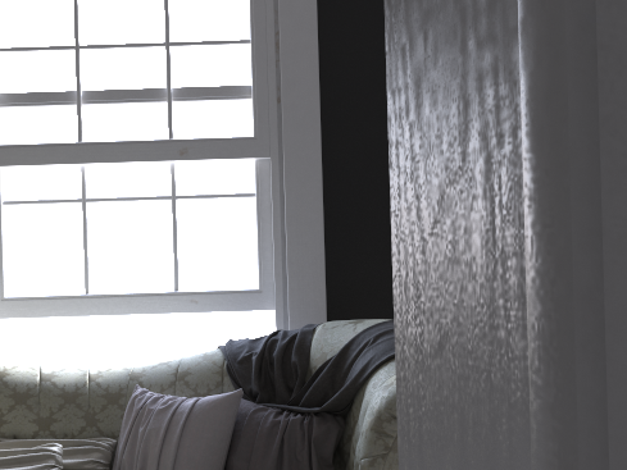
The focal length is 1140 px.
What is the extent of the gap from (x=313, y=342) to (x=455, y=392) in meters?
4.42

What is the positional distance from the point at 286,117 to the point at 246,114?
0.64 feet

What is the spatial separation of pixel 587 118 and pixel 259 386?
4500 mm

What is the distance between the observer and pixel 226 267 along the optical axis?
5.42 meters

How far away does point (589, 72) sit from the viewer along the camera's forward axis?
0.65ft

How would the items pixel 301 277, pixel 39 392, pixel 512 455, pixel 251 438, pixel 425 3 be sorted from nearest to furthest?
pixel 512 455
pixel 425 3
pixel 251 438
pixel 39 392
pixel 301 277

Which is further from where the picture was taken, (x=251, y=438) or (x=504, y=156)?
(x=251, y=438)

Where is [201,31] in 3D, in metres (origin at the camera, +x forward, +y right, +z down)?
(5.43, -0.53, -0.96)

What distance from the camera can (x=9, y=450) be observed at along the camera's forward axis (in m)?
4.34

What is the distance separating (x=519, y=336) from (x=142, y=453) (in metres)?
4.28

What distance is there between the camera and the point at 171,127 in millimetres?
5388

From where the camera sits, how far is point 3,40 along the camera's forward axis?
213 inches

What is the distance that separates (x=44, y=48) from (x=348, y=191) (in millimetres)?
1589

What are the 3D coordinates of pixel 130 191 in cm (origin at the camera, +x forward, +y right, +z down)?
(543, -88, -21)

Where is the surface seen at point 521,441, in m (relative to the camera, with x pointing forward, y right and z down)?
(0.22, 0.04, 0.04)

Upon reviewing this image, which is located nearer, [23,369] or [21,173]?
[23,369]

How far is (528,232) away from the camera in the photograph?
0.20 m

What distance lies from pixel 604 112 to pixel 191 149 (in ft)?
17.1

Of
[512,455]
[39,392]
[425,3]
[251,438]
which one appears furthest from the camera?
[39,392]

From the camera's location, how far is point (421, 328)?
267 millimetres

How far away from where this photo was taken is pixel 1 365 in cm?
482

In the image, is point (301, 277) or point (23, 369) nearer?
point (23, 369)

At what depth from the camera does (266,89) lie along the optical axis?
5390 millimetres
